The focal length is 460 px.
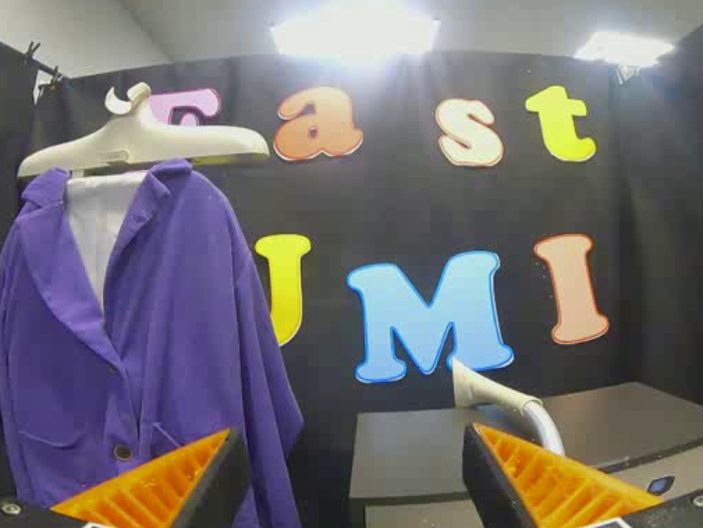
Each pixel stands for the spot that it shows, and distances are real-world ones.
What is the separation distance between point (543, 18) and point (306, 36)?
1.791 meters

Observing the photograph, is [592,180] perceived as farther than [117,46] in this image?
No

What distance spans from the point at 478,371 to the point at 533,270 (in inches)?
11.76

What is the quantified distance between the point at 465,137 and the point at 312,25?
250.6 centimetres

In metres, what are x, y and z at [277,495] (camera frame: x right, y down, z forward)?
(-0.087, 0.314, 0.469)

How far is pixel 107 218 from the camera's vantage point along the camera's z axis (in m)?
0.520

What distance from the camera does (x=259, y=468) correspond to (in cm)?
47.6

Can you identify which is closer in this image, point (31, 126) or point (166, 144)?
point (166, 144)

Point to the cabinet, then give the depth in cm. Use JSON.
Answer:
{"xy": [634, 431], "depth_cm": 49.2}

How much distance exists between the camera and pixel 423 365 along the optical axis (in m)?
0.975

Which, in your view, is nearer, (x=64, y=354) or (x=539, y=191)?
(x=64, y=354)

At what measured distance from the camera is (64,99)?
117.5 centimetres

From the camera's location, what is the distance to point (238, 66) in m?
1.161

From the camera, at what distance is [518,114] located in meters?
1.125

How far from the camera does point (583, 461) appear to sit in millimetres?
444

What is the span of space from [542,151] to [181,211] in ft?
3.136

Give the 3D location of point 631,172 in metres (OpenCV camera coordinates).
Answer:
(0.772, -0.280, 1.065)

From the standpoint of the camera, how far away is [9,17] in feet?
4.210
